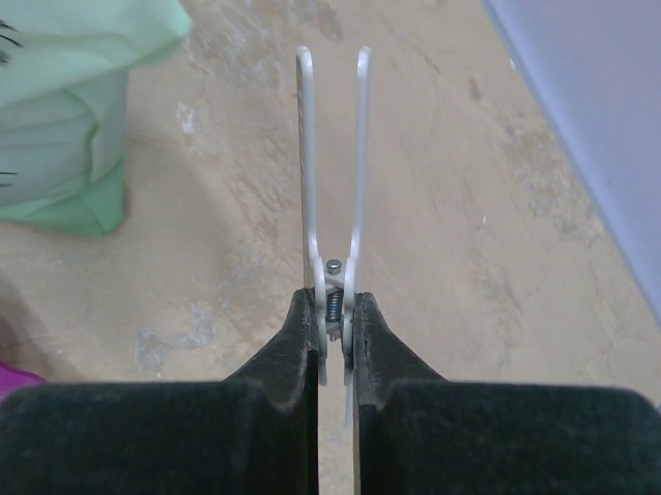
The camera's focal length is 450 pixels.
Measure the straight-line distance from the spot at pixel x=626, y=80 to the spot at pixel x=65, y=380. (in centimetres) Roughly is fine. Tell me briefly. Around 55 centimetres, point to point.
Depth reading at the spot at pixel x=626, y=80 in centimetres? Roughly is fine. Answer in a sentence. The depth is 43 centimetres.
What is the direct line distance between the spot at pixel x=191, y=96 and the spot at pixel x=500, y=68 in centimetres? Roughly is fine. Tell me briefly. Around 32 centimetres.
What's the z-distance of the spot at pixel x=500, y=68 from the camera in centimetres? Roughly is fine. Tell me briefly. Maybe 47 centimetres.
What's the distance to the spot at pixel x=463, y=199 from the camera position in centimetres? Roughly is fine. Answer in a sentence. It's 43 centimetres away.
